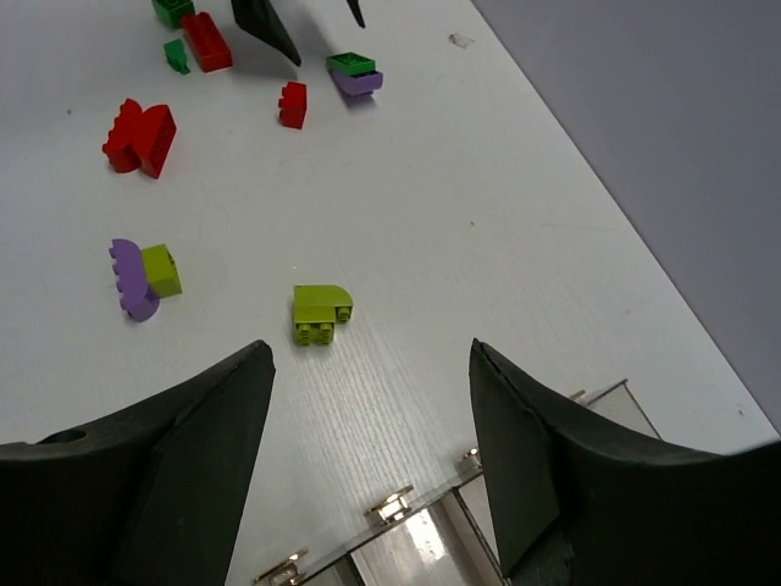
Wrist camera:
Prompt: Which side edge of the image is the yellow-green lego at [321, 305] not nearer to than the green lego at [159, 261], right or left?
Response: left

Prompt: If this photo were flipped left-to-right, would the green lego at [159, 261] be to the left or right of the yellow-green lego at [321, 305]?
Response: right

